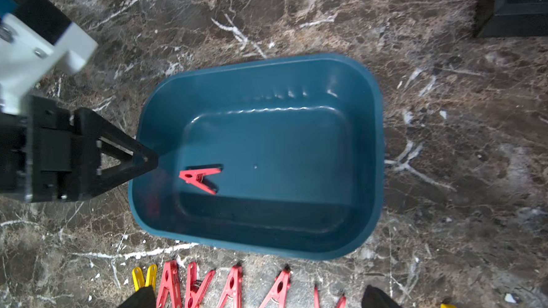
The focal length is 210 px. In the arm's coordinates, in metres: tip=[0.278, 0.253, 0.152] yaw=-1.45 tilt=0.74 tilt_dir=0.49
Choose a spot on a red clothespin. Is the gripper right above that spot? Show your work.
Red clothespin: pixel (278, 292)
Spot straight below the gripper: (299, 254)
Offset right in the picture ~ -0.022 m
Offset up in the picture ~ -0.035 m
Picture right, in the arm's axes = (cos(yaw), sin(yaw)) = (cos(-1.45), sin(-1.45)) = (0.121, -0.993)
Picture up, in the arm's axes = (-sin(yaw), cos(yaw)) = (0.993, 0.121)
Move = offset right * picture right + offset up * picture up = -0.022 * (0.121, -0.993) + (-0.035) * (0.993, 0.121) = (-0.037, 0.018) m
New position = tip + move = (0.278, 0.253) + (-0.037, 0.018) = (0.241, 0.271) m
Distance to move = sqrt((-0.037)**2 + 0.018**2) = 0.041 m
Lined up (within 0.02 m)? 0.041 >= 0.02, so no
